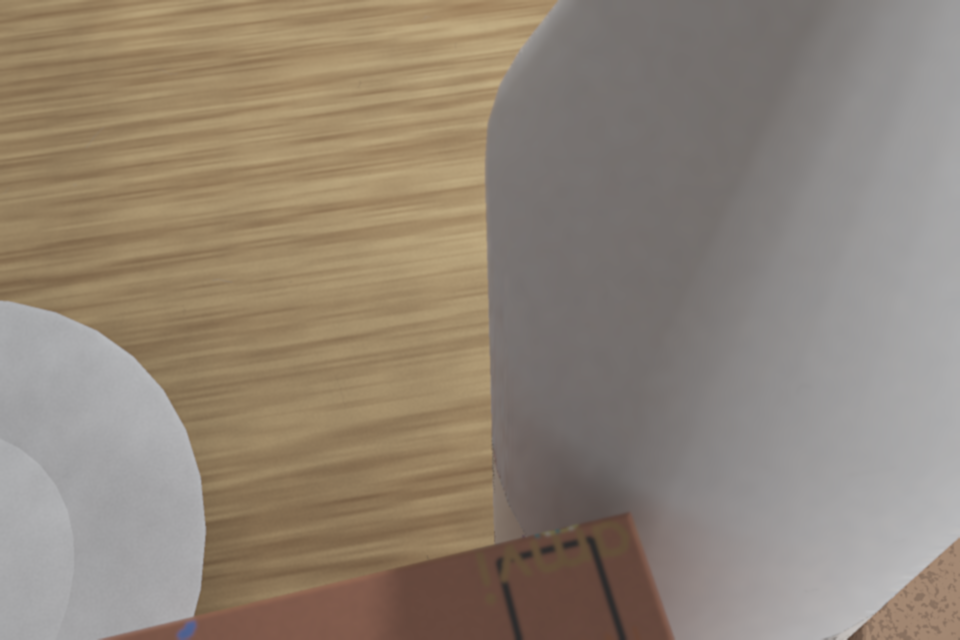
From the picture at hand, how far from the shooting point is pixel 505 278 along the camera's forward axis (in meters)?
0.123

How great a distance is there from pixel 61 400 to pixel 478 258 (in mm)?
174

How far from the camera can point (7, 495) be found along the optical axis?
34.6 cm

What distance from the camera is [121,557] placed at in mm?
326

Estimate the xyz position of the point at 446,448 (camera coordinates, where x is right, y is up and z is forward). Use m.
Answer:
(-0.013, -0.048, 0.357)

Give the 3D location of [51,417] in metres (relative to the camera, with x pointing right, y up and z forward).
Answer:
(-0.161, -0.037, 0.358)

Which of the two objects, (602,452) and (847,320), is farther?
(602,452)

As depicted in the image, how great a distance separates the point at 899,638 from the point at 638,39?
0.229 metres

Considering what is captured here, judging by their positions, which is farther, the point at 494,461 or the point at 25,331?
the point at 25,331

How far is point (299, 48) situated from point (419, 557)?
0.275 m

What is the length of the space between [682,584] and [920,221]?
0.244 ft

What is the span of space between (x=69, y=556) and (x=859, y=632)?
260mm

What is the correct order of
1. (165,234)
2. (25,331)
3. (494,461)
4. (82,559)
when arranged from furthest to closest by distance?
(165,234) > (25,331) > (82,559) > (494,461)

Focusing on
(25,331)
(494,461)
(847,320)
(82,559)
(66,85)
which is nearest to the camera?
(847,320)

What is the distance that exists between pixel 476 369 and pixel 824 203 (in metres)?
0.291

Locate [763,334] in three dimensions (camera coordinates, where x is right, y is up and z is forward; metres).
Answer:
(0.029, -0.001, 0.096)

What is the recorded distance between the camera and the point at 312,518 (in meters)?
0.343

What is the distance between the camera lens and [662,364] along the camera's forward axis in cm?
10.2

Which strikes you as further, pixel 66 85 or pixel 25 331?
pixel 66 85

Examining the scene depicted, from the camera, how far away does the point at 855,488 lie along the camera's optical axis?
0.347 ft

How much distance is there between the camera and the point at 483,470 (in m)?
0.352

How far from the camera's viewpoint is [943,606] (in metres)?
0.269

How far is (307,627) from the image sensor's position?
11.3cm
